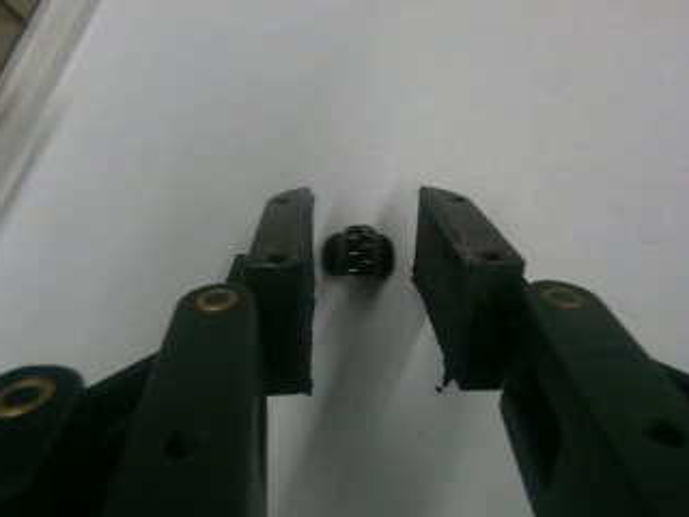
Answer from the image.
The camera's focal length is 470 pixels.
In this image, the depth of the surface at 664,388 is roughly 5.6 cm.
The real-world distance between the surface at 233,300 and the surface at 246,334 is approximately 0.9 cm.
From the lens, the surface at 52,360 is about 10.7 cm away.
